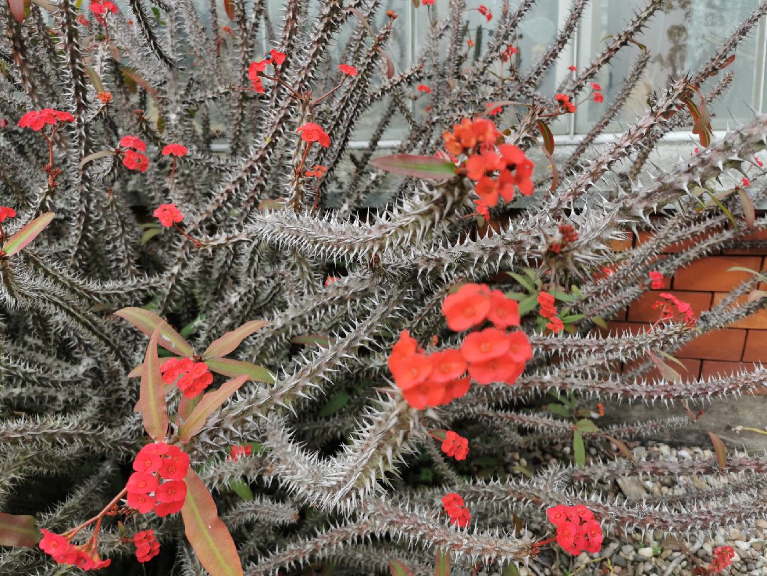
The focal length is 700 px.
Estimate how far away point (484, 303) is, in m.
0.461
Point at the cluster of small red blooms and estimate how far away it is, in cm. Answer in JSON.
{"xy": [150, 481], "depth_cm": 53.7}
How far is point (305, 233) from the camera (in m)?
0.740
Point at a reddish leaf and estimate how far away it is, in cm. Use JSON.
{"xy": [153, 393], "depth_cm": 61.6}
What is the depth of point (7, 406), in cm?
89.2
